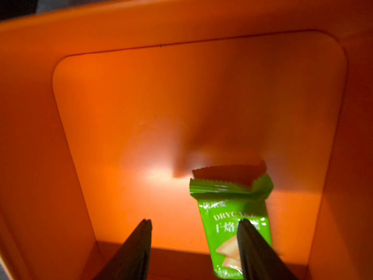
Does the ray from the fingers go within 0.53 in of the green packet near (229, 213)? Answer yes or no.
No
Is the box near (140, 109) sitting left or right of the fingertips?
left
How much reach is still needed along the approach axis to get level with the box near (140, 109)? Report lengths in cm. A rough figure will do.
4
